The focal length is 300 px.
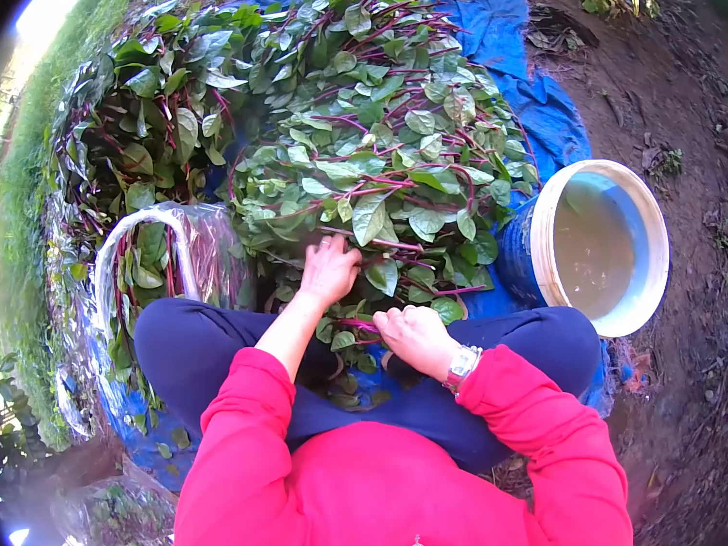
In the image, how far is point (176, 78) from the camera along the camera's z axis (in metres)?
0.390

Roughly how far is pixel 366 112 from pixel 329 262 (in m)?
0.332

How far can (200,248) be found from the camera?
451 millimetres

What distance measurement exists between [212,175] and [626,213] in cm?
99.1

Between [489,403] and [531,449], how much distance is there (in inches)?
3.24

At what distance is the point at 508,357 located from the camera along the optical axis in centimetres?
30.3

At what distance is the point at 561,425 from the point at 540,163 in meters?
0.679

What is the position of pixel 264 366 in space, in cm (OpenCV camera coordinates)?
(-11.6, 10.6, 31.8)

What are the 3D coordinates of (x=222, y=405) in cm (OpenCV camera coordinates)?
(-15.0, 13.4, 26.2)

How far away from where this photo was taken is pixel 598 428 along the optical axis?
21.3cm

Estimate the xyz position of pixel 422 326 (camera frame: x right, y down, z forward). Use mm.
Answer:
(74, 68, 371)

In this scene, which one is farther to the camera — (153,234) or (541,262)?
(153,234)

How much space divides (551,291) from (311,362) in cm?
50.6

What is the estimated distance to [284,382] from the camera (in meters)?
0.327

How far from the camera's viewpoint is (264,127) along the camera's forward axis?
64.6 centimetres

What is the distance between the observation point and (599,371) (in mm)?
615

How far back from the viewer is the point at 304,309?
0.412 metres

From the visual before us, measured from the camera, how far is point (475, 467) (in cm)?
33.3

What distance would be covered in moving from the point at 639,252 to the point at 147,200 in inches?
40.11
